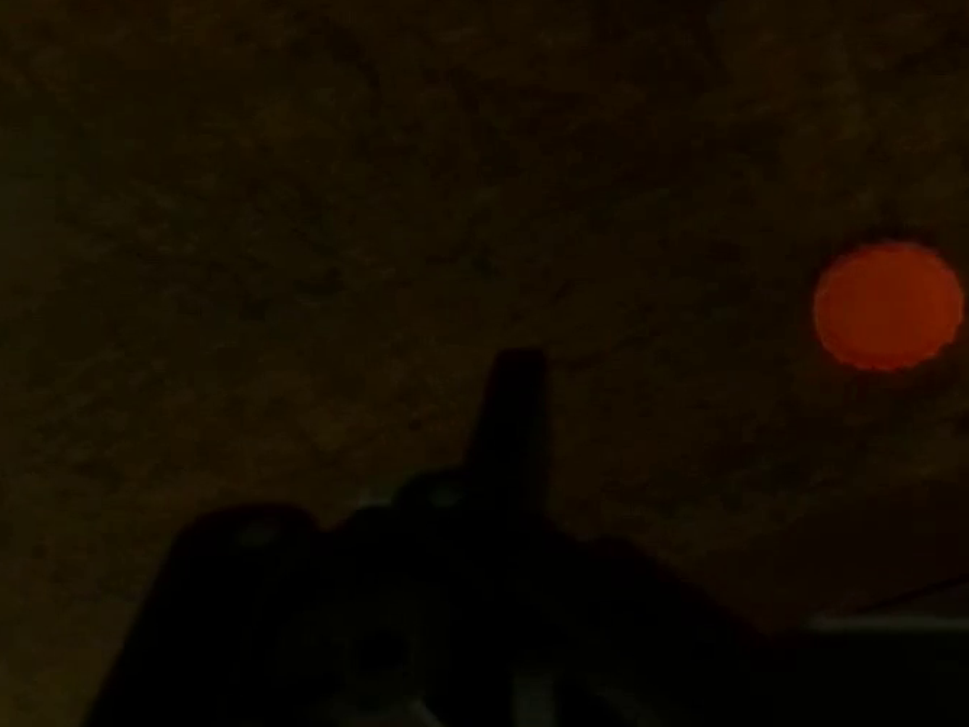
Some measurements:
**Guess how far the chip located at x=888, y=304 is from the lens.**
Somewhere near 225 mm.

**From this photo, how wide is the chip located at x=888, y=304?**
I'd say 32 mm.

